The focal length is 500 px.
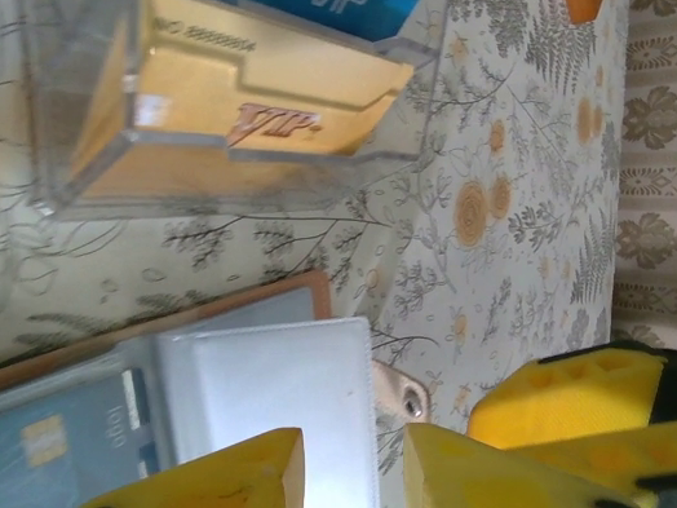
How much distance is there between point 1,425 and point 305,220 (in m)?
0.116

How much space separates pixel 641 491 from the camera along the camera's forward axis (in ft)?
0.345

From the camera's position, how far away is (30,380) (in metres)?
0.123

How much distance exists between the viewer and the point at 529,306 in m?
0.383

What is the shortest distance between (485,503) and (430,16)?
0.756 ft

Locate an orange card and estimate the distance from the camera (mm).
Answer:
(257, 91), 130 mm

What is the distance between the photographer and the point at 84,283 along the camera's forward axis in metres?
0.136

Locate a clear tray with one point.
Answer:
(63, 110)

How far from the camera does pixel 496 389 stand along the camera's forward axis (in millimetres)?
163

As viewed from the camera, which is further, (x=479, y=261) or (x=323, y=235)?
(x=479, y=261)

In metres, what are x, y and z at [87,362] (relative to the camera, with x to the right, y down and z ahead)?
(-0.065, 0.028, 0.130)

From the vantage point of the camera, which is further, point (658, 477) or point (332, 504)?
point (332, 504)

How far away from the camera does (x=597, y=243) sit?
509 millimetres

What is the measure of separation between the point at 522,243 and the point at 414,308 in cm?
14.1

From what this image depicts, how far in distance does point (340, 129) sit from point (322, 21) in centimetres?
3.3

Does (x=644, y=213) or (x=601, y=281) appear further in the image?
(x=644, y=213)

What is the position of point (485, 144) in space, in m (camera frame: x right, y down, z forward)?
(0.088, -0.066, 0.302)

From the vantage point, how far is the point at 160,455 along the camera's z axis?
0.144m

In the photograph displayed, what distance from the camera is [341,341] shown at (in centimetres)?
13.2
